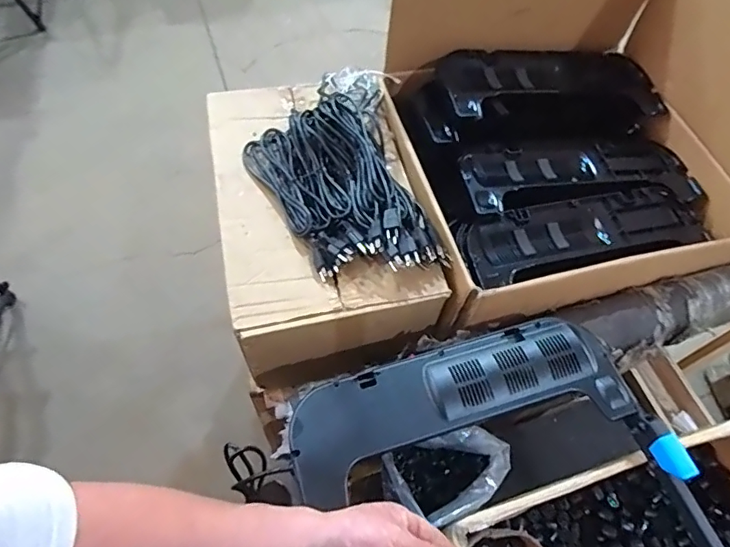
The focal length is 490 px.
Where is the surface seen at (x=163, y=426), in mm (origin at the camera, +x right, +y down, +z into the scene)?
(-704, 535, 1728)

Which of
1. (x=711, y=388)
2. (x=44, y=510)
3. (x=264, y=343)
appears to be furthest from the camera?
(x=711, y=388)

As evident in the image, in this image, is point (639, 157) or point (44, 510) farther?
point (639, 157)

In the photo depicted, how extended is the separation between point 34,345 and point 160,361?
1.264 feet

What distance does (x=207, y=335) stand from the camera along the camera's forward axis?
184.9cm

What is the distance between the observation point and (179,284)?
6.055 feet

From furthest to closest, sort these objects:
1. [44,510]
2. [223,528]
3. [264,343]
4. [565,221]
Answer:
[565,221]
[264,343]
[223,528]
[44,510]

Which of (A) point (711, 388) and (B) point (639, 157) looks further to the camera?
(A) point (711, 388)

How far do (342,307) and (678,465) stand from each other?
0.501m

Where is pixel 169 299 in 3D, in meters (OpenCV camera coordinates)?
(-0.723, 0.095, 1.825)

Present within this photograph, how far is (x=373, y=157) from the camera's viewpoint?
32.66 inches

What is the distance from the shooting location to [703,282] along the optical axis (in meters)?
0.881

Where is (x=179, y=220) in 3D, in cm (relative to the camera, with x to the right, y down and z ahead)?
(-76.1, -21.9, 201.8)

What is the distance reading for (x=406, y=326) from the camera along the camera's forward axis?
2.712ft

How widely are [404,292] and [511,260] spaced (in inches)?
8.81

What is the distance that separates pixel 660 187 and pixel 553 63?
33.1cm

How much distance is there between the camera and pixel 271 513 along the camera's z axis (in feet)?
1.567

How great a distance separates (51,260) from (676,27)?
2180 mm

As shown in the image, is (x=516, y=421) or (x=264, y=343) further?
(x=516, y=421)

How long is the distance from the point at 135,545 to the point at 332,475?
28.3 cm

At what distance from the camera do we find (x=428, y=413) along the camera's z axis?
69.4 cm

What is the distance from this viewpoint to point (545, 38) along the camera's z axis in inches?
39.60

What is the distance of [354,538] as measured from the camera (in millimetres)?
467
